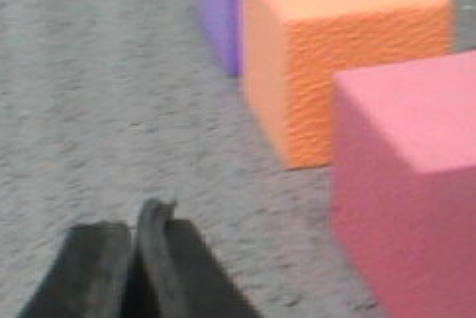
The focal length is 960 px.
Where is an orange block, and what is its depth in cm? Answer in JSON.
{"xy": [330, 12], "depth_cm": 33.0}
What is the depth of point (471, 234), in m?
0.246
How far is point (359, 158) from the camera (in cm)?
27.7
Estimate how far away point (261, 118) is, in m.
0.380
